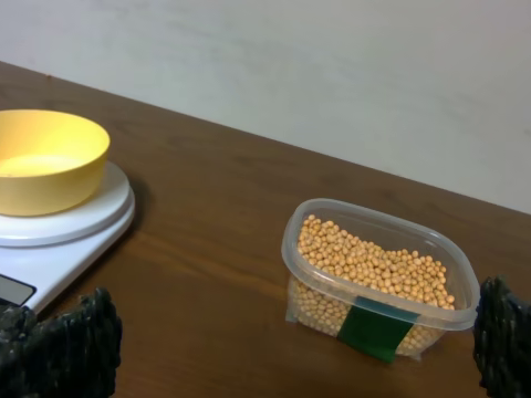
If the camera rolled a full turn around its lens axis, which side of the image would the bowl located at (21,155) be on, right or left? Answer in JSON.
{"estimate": "left"}
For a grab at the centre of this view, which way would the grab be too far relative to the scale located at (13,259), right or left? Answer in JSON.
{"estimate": "right"}
